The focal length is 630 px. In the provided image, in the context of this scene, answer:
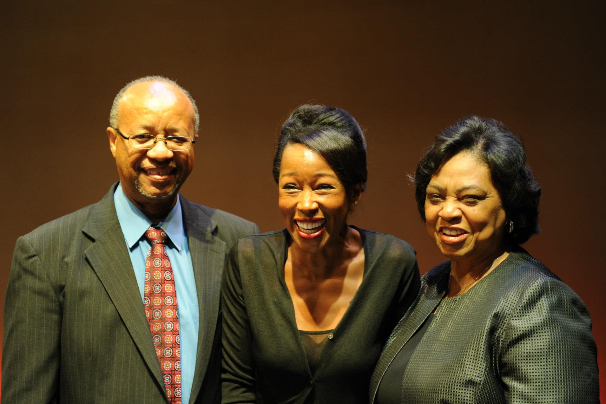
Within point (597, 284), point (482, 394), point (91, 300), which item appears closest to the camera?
point (482, 394)

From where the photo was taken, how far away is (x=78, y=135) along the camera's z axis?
4218 mm

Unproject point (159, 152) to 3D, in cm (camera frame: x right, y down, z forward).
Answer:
(-50, -17, 220)

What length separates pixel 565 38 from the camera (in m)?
3.84

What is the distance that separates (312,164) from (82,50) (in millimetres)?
2776

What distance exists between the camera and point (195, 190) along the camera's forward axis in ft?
13.6

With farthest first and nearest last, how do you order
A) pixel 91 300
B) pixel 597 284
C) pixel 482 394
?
pixel 597 284 → pixel 91 300 → pixel 482 394

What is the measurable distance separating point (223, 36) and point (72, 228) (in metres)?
2.24

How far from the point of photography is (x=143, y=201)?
7.50 feet

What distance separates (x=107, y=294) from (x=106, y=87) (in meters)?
2.42

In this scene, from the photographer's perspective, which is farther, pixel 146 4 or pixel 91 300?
pixel 146 4

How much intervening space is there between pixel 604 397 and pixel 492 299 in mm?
2742

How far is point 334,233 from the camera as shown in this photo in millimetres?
2075

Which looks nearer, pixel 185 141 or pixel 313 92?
pixel 185 141

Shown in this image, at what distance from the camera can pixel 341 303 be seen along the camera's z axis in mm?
2133

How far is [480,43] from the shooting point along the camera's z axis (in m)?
3.91

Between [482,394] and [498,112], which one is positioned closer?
[482,394]

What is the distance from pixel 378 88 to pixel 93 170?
6.44 ft

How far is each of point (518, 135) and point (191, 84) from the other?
2.72 meters

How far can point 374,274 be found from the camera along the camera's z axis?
2.14 metres

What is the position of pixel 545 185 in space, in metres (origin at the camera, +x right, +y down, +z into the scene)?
(1.53, -0.10, 3.92)

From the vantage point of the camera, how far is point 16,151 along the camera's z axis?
168 inches

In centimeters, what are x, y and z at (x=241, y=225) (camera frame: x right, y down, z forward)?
(-25, 10, 254)
